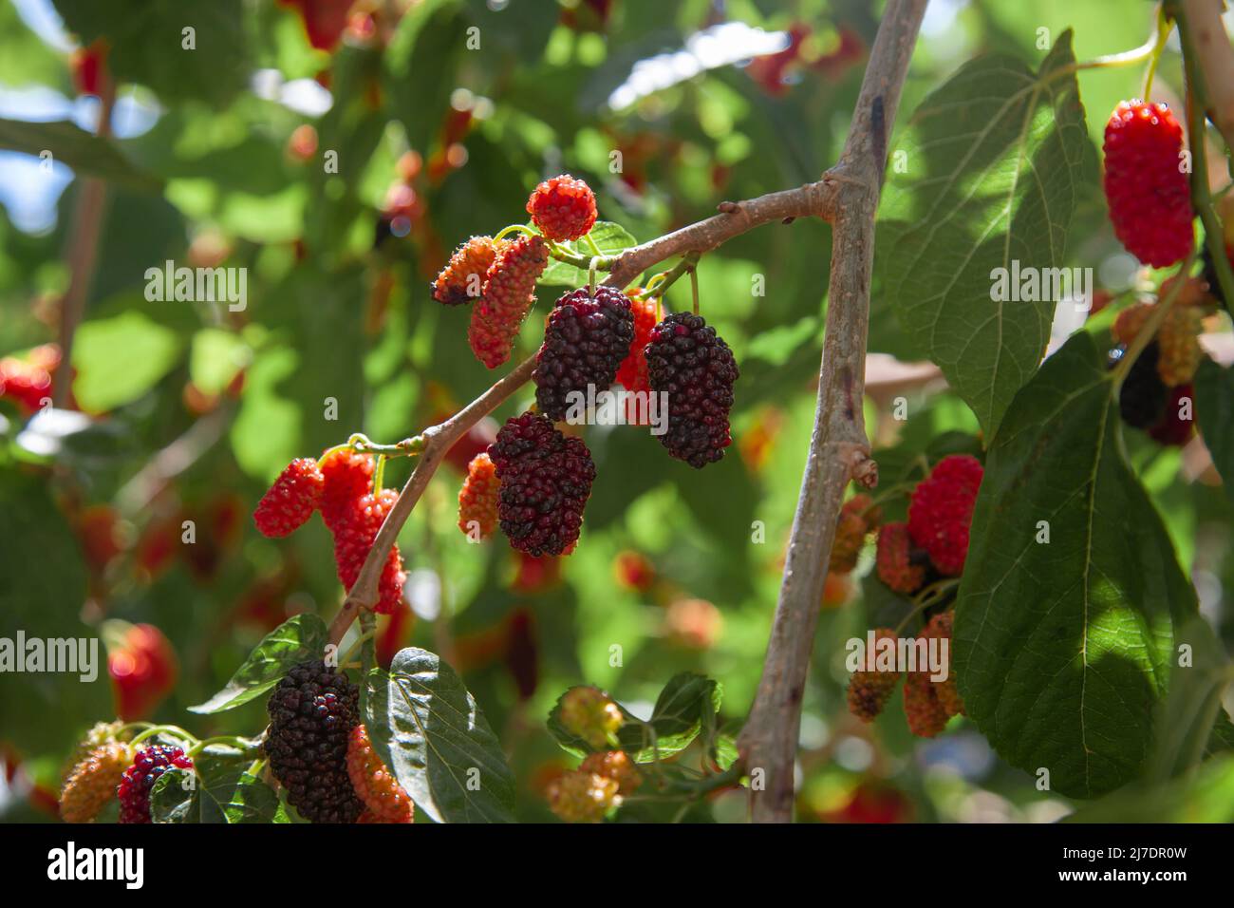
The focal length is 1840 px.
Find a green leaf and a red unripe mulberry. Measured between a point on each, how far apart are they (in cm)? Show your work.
Green leaf: pixel (1066, 588), depth ≈ 28.6 cm
Red unripe mulberry: pixel (1148, 183), depth ≈ 30.2 cm
Gap in the image plane ≈ 6.8 cm
Depth gap = 30.2 - 28.6 = 1.6 cm
Straight-line distance = √(gap in the image plane² + depth gap²) = √(6.8² + 1.6²) = 7.0 cm
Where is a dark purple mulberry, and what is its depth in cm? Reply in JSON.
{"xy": [313, 742], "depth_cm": 25.5}
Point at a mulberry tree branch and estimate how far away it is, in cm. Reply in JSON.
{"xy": [830, 426], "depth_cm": 24.1}
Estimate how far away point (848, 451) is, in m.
0.237
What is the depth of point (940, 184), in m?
0.293
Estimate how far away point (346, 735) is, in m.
0.259
